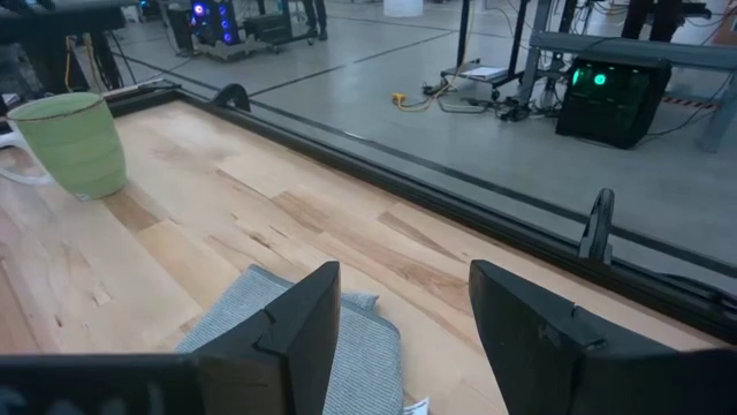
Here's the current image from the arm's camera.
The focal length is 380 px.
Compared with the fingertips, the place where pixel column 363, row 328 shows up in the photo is lower.
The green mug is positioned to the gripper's left.
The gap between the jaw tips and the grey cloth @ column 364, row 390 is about 15 centimeters.
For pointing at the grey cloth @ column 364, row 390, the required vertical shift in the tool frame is down.
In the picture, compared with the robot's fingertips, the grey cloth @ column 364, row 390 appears lower.
